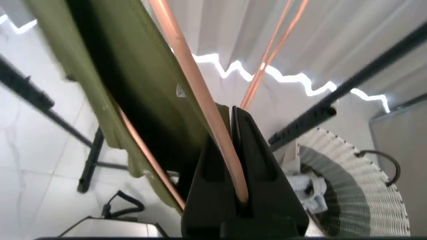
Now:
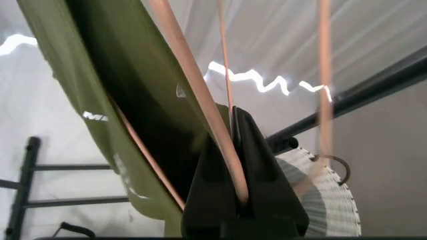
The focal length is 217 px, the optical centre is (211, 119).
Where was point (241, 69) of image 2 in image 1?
[289, 71]
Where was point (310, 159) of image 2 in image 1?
[354, 154]
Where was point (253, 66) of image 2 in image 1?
[302, 69]
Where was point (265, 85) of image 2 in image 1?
[314, 89]
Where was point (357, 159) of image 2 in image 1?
[416, 175]
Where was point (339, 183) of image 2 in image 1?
[387, 184]
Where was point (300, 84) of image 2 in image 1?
[352, 91]
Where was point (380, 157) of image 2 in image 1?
out of view
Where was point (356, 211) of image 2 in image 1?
[406, 216]
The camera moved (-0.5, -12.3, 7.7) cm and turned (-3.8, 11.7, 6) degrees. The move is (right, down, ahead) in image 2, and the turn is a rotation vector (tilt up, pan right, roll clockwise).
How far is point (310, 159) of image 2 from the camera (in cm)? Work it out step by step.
Same point in image 1: (354, 154)
Lens distortion: small
Corrected for the turn = (354, 154) rotated by (3.8, -11.7, -6) degrees = (298, 125)
Parallax in y = 125 - 159 = -34 px
Pixels from centre = 125 - 119 = 6 px
Depth = (focal length * move down - pixels from centre * move ahead) / parallax = (217 * (-12.3) - 6 * 7.7) / (-34) = (-2669.1 - 46.2) / (-34) = -2715.3 / (-34) = 79.9 cm
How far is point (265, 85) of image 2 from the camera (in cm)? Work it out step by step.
Same point in image 1: (314, 89)
Lens distortion: small
Corrected for the turn = (314, 89) rotated by (3.8, -11.7, -6) degrees = (261, 69)
Parallax in y = 69 - 85 = -16 px
Pixels from centre = 69 - 119 = -50 px
Depth = (focal length * move down - pixels from centre * move ahead) / parallax = (217 * (-12.3) - (-50) * 7.7) / (-16) = (-2669.1 - (-385)) / (-16) = -2284.1 / (-16) = 142.8 cm
